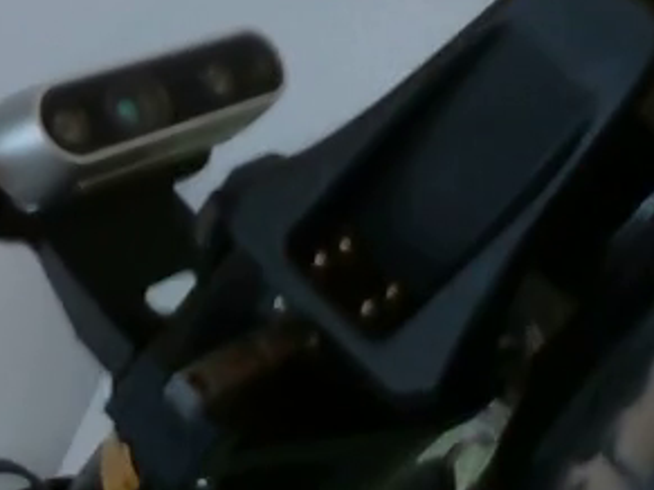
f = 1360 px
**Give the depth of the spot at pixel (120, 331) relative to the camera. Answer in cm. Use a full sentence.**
The camera depth at the spot at pixel (120, 331) is 29.6 cm.

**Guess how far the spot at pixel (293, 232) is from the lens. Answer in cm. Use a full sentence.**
Measured from the camera, the spot at pixel (293, 232) is 24.4 cm away.

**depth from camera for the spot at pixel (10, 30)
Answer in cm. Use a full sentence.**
From the look of it, the spot at pixel (10, 30) is 104.2 cm from the camera.

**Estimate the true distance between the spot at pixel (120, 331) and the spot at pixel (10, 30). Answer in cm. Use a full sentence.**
A string stretched from the spot at pixel (120, 331) to the spot at pixel (10, 30) would measure 79.3 cm.

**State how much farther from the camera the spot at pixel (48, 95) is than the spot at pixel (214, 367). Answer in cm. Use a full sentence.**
The extra depth of the spot at pixel (48, 95) over the spot at pixel (214, 367) is 4.8 cm.

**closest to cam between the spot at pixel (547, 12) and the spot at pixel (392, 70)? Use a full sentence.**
For the spot at pixel (547, 12) versus the spot at pixel (392, 70), closer to the camera is the spot at pixel (547, 12).

